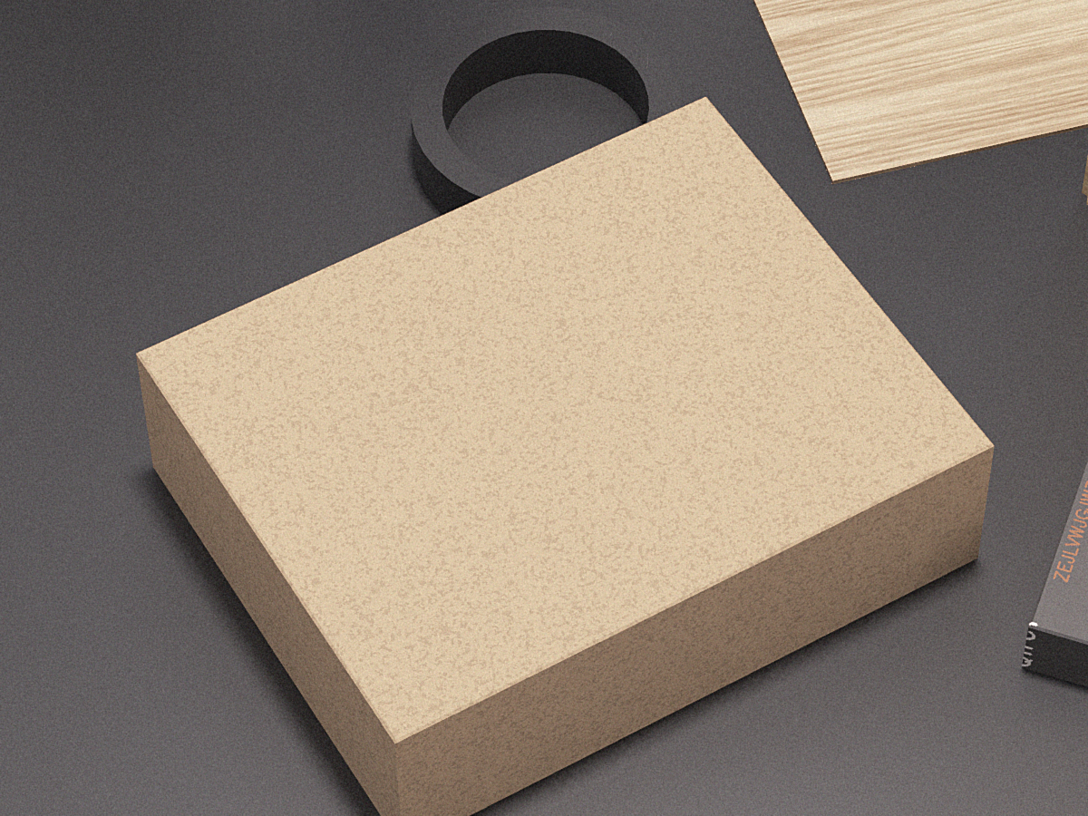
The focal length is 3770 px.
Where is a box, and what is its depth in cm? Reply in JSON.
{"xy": [562, 462], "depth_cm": 123.3}
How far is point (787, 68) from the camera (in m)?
1.423
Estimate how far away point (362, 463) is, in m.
1.233
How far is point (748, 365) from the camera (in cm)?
125.6
